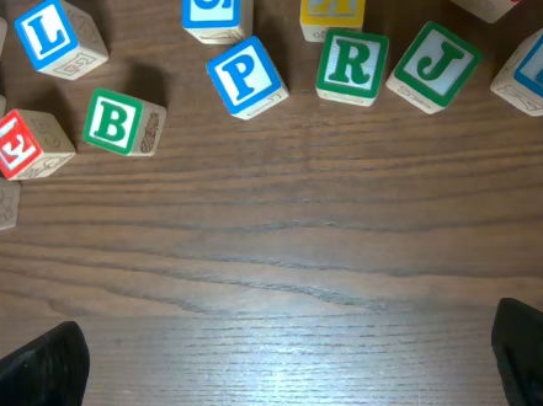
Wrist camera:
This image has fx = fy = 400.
The vertical component of the yellow-faced cube at (328, 12)'s offset from the gripper axis, in the wrist image, is 2.9 inches up.
The yellow-faced cube at (328, 12) lies to the gripper's right.
The depth of the yellow-faced cube at (328, 12) is 7.4 inches.
